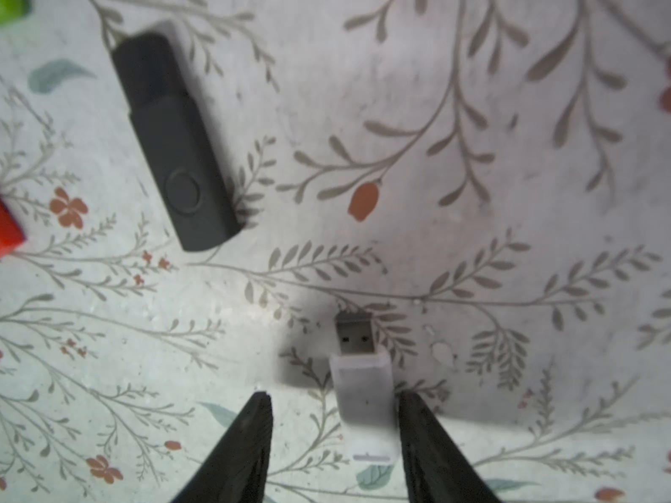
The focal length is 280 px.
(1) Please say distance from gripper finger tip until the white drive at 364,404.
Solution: 11mm
